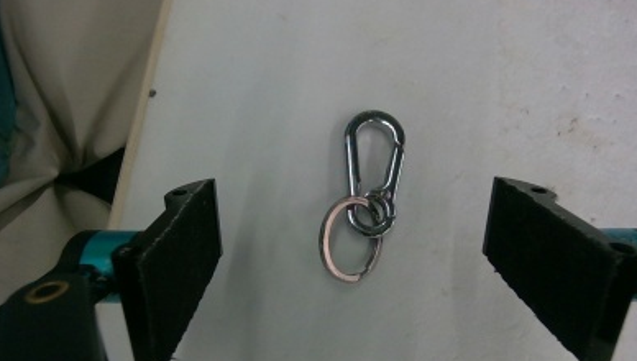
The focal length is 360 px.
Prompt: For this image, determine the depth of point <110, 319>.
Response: 109 millimeters.

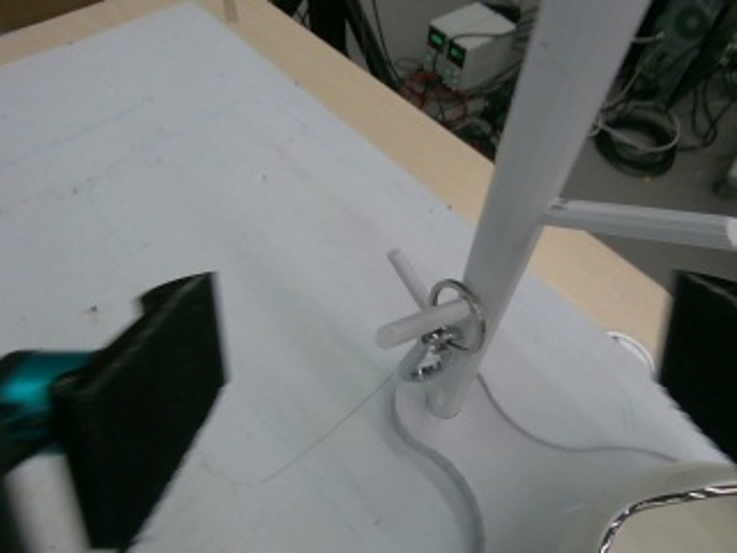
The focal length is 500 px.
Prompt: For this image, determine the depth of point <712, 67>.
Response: 1444 millimeters.

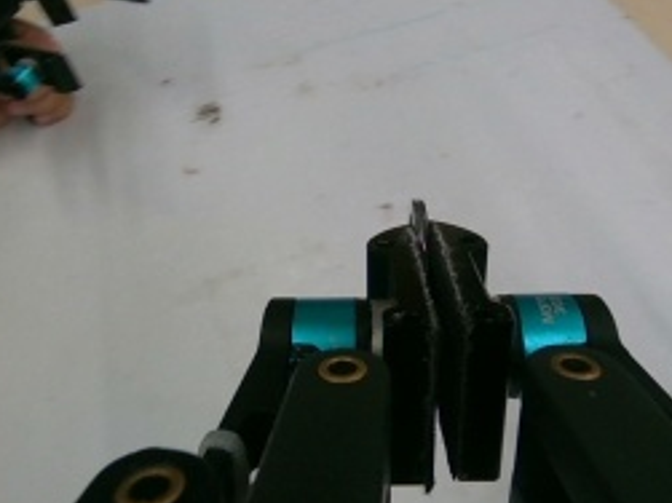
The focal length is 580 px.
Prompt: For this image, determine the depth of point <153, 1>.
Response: 505 millimeters.

